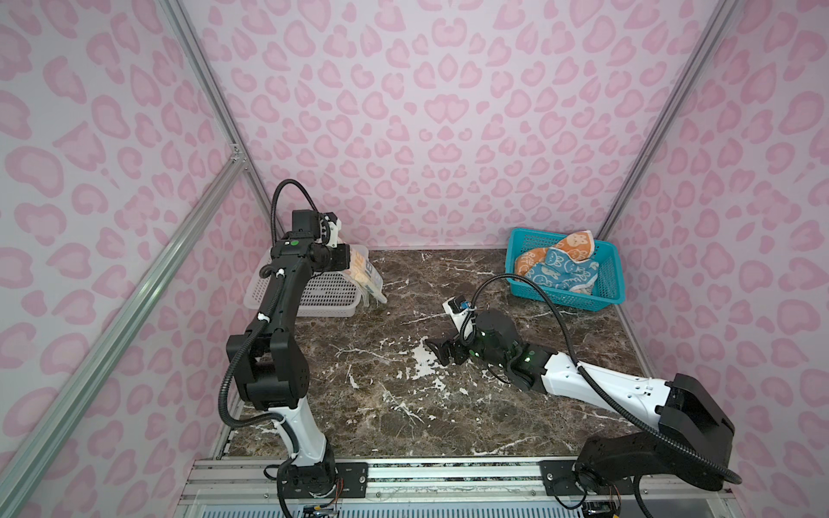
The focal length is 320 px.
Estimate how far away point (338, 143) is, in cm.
95.5
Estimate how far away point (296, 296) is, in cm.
57.4
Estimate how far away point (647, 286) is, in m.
1.01
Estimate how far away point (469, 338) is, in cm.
69.9
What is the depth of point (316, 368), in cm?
93.2
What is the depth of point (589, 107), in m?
0.88
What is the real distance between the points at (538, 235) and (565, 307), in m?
0.27
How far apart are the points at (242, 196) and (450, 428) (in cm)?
90.2
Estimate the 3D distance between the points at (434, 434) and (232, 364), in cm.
55.6
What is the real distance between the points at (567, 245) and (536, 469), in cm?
69.7
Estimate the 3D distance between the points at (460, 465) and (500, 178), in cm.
83.4
